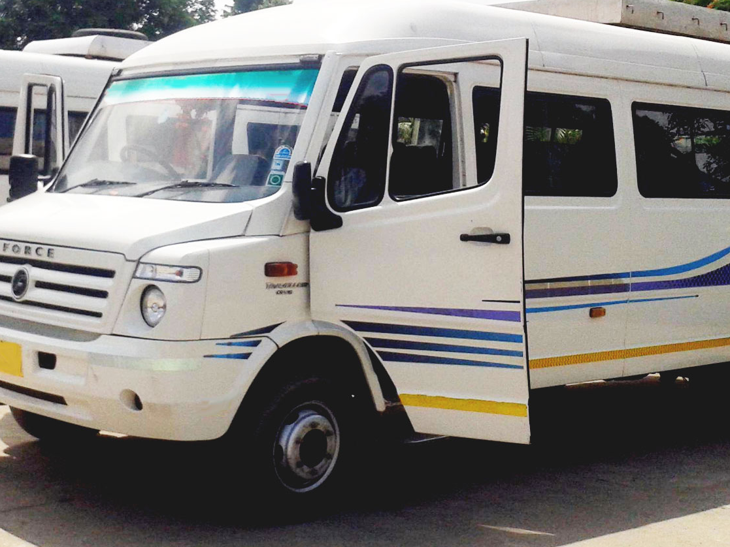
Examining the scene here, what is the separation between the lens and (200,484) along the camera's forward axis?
666 cm

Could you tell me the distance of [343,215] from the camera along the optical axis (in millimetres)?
5943

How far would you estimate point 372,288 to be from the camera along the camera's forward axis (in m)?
5.99

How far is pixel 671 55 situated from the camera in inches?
312

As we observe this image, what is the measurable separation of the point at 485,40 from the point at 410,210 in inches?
55.1

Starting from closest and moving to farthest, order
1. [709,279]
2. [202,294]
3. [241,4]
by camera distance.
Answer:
[202,294] < [709,279] < [241,4]

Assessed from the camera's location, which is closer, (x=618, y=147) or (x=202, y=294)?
(x=202, y=294)

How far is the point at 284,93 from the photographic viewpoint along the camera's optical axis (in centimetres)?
617

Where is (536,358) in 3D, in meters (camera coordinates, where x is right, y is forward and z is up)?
(0.94, 6.83, -0.46)

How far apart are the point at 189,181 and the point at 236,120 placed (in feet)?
1.30

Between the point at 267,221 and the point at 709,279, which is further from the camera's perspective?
the point at 709,279

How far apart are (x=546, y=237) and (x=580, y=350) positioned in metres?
0.72

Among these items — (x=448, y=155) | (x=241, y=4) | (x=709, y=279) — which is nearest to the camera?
(x=448, y=155)

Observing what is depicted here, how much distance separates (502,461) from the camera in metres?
7.66

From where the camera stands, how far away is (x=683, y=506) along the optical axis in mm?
6899

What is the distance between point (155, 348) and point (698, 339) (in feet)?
13.2

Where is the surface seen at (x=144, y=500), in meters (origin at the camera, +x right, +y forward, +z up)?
(-1.13, 6.34, -1.17)

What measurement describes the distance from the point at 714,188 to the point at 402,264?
120 inches

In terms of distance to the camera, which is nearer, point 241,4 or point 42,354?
point 42,354

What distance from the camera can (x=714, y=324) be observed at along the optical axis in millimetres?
8128

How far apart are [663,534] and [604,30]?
10.2 ft

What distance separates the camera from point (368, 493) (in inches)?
264

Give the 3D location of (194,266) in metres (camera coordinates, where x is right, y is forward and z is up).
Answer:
(-0.75, 5.44, 0.03)
